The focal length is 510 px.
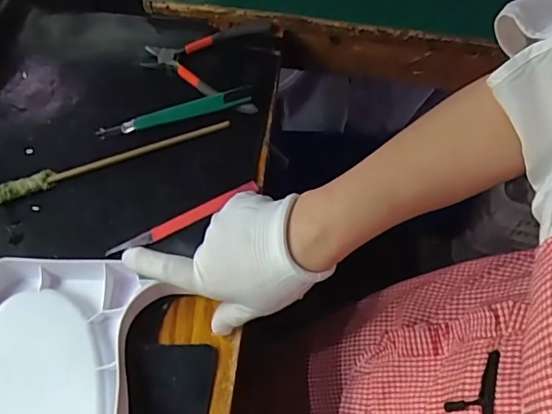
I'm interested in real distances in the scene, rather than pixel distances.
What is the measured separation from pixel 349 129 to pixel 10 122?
696 millimetres

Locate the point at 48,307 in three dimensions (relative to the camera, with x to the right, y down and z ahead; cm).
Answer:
(-18.3, 8.1, 40.8)

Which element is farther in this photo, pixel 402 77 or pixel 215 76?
pixel 402 77

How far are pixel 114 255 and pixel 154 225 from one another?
4.5cm

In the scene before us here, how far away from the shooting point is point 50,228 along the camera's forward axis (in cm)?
48.0

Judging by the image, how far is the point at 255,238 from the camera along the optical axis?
36.8cm

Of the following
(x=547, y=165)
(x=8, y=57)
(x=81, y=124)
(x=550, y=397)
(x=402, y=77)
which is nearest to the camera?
(x=550, y=397)

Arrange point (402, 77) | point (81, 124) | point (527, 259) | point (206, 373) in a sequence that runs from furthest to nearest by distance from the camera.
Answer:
point (402, 77) > point (81, 124) > point (527, 259) > point (206, 373)

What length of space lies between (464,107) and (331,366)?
11.24 inches

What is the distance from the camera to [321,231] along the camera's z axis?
1.144 ft

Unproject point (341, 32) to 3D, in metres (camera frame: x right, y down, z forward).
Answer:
(0.077, -0.207, 0.601)

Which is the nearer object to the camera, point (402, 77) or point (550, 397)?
point (550, 397)

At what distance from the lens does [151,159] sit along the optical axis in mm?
515

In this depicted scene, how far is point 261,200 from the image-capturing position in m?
0.388

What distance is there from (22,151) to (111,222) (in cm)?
13.5

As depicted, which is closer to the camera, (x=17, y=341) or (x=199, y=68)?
(x=17, y=341)

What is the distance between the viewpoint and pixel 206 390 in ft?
1.314

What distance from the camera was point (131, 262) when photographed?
0.394m

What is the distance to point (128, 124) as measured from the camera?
0.532m

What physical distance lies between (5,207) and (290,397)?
0.363 m

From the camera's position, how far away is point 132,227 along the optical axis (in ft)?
1.570

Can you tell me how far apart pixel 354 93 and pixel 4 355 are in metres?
0.807

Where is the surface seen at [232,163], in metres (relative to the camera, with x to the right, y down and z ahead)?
(-0.044, -0.044, 0.514)
